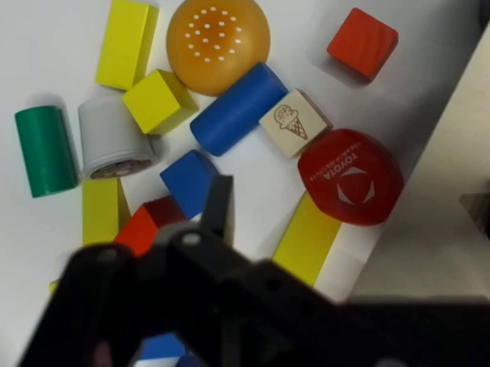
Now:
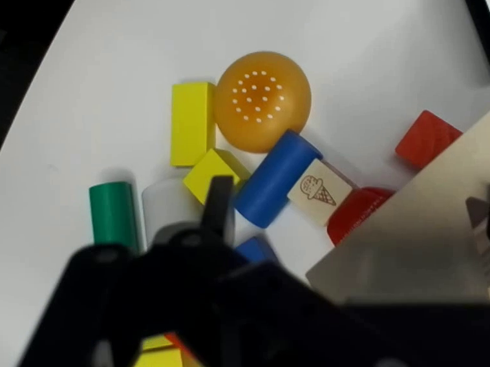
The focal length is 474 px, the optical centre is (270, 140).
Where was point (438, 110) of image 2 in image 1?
[368, 7]
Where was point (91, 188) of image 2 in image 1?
[17, 114]
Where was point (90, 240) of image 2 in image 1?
[23, 170]
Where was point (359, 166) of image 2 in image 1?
[288, 70]
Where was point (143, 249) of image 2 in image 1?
[80, 174]
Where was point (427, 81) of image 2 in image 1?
out of view
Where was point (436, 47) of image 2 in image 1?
out of view
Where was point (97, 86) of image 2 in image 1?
[13, 6]
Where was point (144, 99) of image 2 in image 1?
[66, 17]
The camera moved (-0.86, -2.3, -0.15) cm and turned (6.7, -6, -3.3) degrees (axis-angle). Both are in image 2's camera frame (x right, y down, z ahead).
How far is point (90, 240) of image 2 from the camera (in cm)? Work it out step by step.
Match in image 1: (23, 170)
Lens distortion: small
Without the rotation = (23, 170) rotated by (-6.7, 6, 3.3) degrees = (78, 211)
Shift in y = 211 - 240 = -29 px
Pixels from centre = 211 - 140 = 71 px
Depth = (focal length * move down - pixels from centre * move ahead) / shift = (474 * (-2.3) - 71 * (-0.15)) / (-29) = (-1090.2 - (-10.65)) / (-29) = -1079.55 / (-29) = 37.2 cm
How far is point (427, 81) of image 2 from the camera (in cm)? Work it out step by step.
Match in image 1: out of view, so can't triangulate
Depth ~ 29.2 cm
